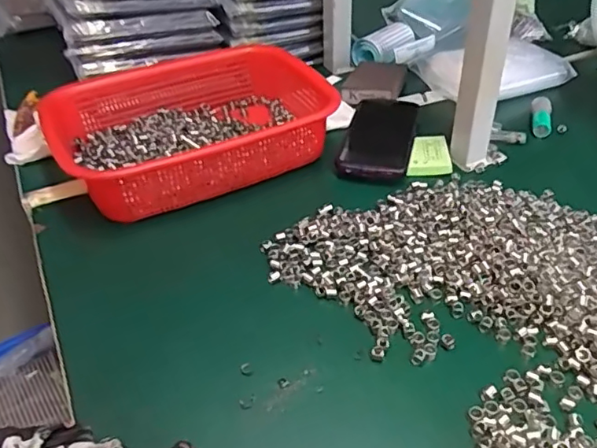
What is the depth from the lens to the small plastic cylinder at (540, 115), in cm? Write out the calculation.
Opposite edges: (541, 96), (541, 138)
True size across the line of sight: about 5.3 cm
Size in the image = 138 - 96 = 42 px
Focal length: about 550 px
Depth = focal length * true size / size in the image = 550 * 5.3 / 42 = 69.4 cm
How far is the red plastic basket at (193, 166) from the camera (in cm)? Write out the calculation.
Opposite edges: (58, 166), (335, 89)
True size across the line of sight: about 31.8 cm
Size in the image = sqrt((335 - 58)^2 + (166 - 89)^2) = 288 px
Depth = focal length * true size / size in the image = 550 * 31.8 / 288 = 60.7 cm
